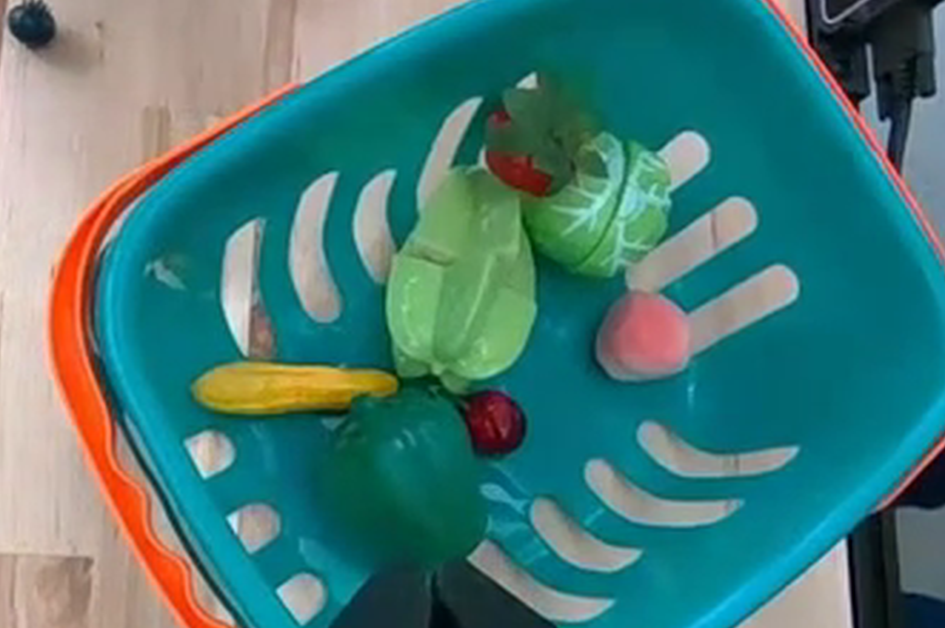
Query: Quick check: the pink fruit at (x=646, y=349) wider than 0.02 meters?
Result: Yes
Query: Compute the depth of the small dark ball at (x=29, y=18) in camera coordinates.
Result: Roughly 30.0 centimeters
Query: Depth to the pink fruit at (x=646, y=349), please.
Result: Roughly 31.3 centimeters
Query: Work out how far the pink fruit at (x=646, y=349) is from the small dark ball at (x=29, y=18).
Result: Roughly 23.1 centimeters
